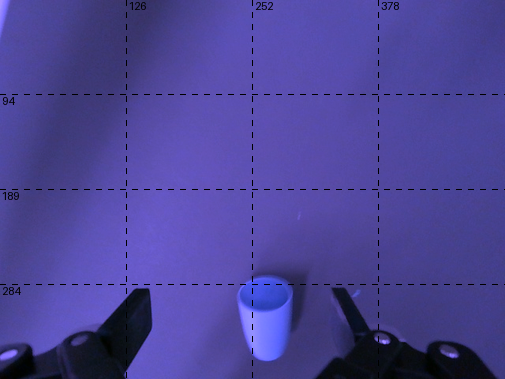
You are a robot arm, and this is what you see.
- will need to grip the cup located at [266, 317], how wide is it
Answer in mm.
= 75
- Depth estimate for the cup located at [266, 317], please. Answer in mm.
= 416
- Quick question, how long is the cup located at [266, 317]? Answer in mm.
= 129
